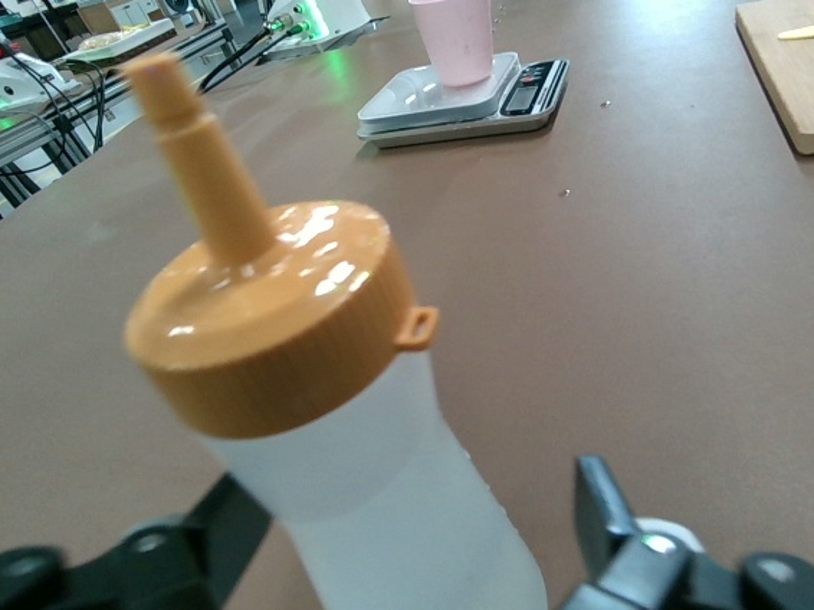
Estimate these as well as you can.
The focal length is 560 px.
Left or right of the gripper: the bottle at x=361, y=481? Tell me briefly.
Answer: Going by the photo, left.
